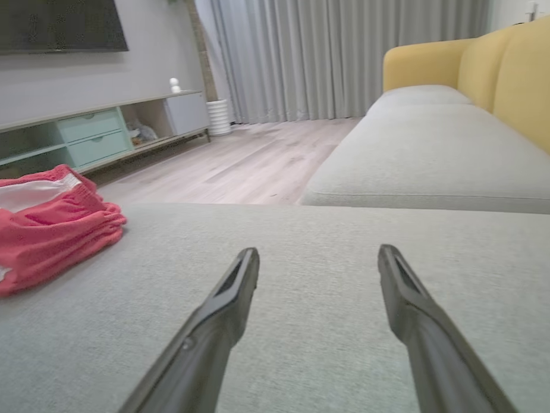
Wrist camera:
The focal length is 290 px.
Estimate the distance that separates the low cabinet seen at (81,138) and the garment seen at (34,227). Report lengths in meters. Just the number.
2.05
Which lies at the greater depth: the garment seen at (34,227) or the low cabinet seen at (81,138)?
low cabinet
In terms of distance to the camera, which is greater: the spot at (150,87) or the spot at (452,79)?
spot at (150,87)
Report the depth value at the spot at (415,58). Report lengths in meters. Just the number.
2.39
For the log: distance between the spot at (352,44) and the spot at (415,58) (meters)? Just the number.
1.15
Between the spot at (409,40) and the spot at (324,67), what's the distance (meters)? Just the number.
0.96
